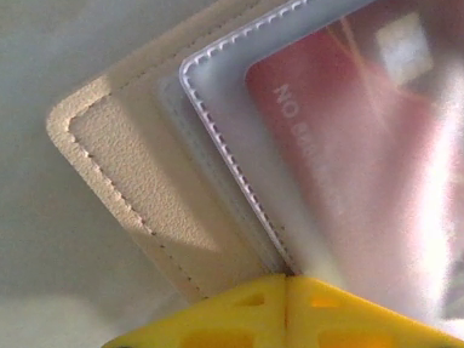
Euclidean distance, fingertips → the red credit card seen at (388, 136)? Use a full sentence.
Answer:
The gap between the jaw tips and the red credit card seen at (388, 136) is about 0.04m.
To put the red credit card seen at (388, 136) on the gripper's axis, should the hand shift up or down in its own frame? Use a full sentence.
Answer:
For pointing at the red credit card seen at (388, 136), the required vertical shift in gripper coordinates is up.
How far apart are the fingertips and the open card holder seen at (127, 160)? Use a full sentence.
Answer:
The gap between the jaw tips and the open card holder seen at (127, 160) is about 0.04m.
